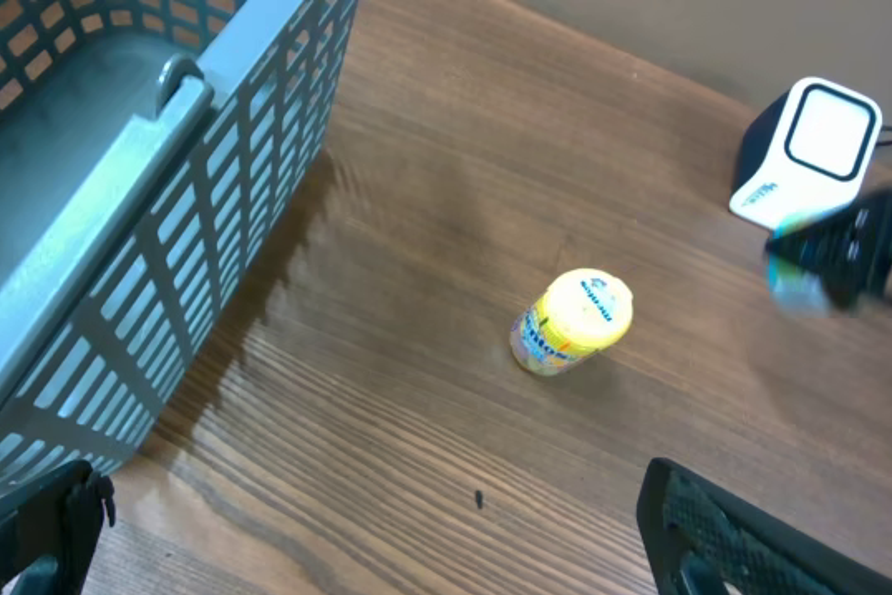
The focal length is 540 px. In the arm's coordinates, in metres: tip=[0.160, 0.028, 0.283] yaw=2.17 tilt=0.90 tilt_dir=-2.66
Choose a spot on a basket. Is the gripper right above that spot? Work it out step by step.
Basket: pixel (82, 140)
Going straight down, the gripper lands at: (307, 533)
Gap right in the image: about -0.203 m
Gap up in the image: about 0.292 m
Image right, in the arm's axes = (cos(yaw), sin(yaw)) = (cos(2.17), sin(2.17)) = (-0.564, 0.826)
Image up, in the arm's axes = (-sin(yaw), cos(yaw)) = (-0.826, -0.564)
Move = gap right * image right + gap up * image up = -0.203 * (-0.564, 0.826) + 0.292 * (-0.826, -0.564) = (-0.127, -0.332) m
New position = tip + move = (0.160, 0.028) + (-0.127, -0.332) = (0.033, -0.304) m
Length of the move = sqrt((-0.127)^2 + (-0.332)^2) = 0.355 m
Lined up (within 0.02 m)? 0.355 >= 0.02, so no
